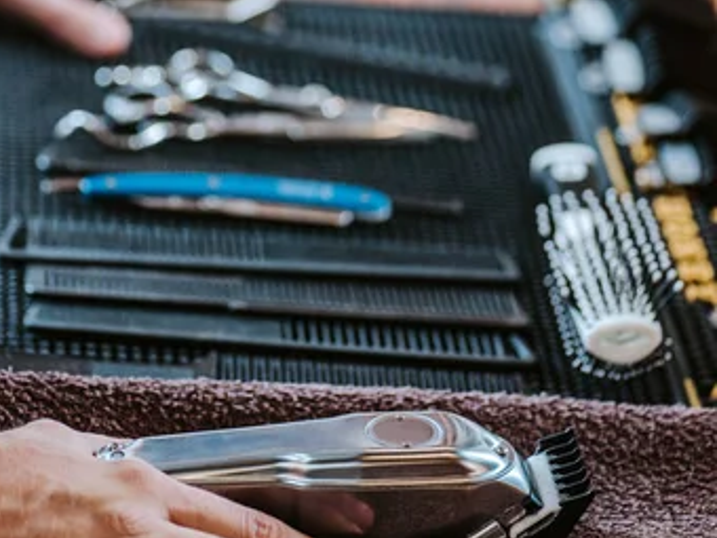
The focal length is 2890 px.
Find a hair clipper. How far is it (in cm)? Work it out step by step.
Pixel: (389, 479)
Edge pixels: (102, 450), (587, 501)
Apparent size = √((587 - 102)² + (501 - 450)²) = 488 px
True size ≈ 17.0 cm
Depth = focal length × true size / apparent size = 2890 × 17.0 / 488 = 100.7 cm
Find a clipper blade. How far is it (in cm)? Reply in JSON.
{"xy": [553, 498], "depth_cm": 100.5}
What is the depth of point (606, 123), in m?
1.264
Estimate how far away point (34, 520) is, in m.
0.997
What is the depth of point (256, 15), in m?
1.333
